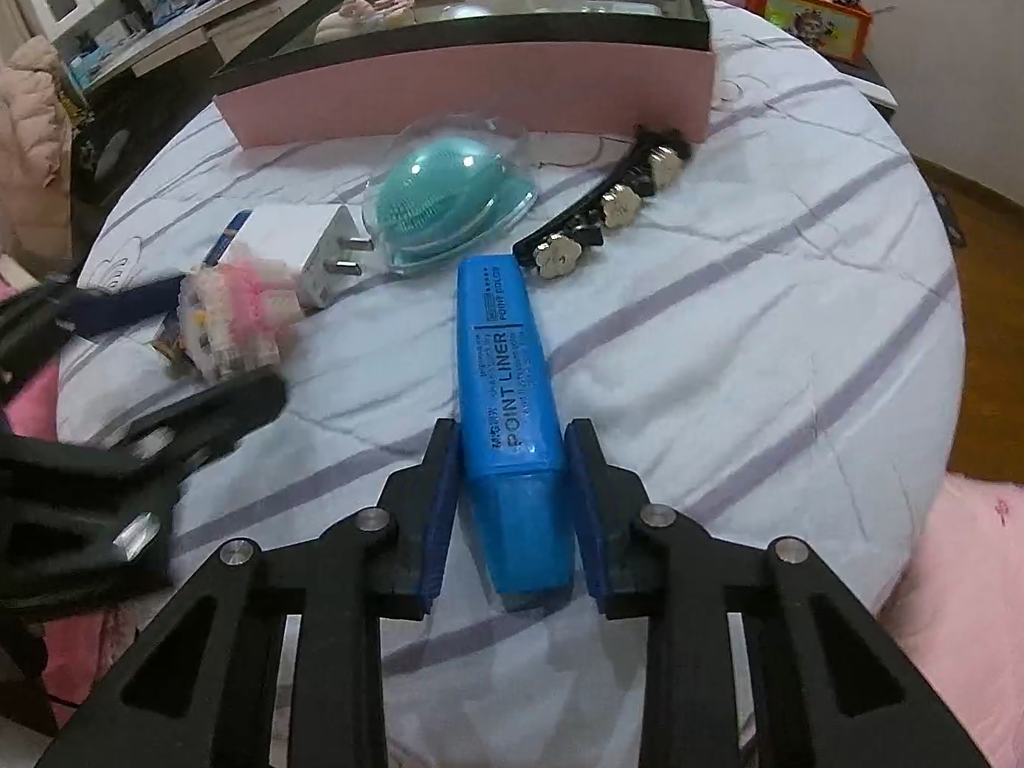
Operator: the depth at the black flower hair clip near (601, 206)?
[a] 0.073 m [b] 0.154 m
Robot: [b] 0.154 m
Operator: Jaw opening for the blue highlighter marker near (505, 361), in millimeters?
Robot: 24 mm
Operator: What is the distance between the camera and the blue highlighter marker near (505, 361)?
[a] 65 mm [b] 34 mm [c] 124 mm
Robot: [c] 124 mm
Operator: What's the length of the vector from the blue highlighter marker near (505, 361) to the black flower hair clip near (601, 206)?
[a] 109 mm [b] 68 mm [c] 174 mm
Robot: [b] 68 mm
